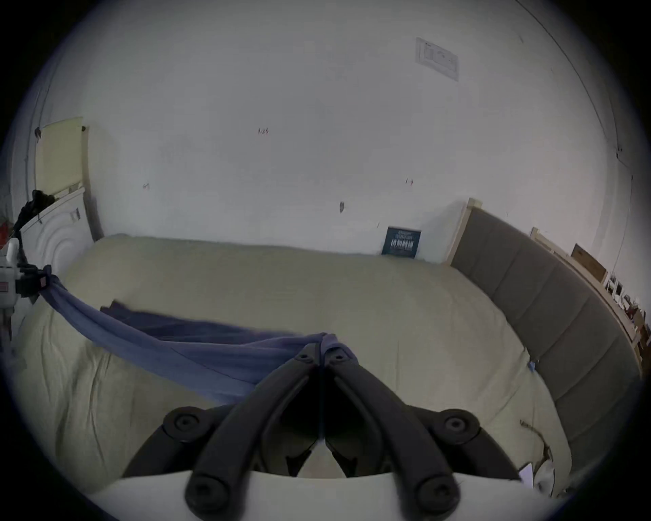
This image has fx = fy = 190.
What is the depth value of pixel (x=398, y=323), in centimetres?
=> approximately 46.6 centimetres
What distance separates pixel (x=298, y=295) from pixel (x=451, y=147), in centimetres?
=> approximately 86.6 centimetres
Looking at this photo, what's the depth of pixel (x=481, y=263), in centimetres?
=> approximately 61.5 centimetres
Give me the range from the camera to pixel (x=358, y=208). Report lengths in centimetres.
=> approximately 77.5 centimetres
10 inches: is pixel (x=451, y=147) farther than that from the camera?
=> yes
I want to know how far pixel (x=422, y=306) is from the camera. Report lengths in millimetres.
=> approximately 534 millimetres
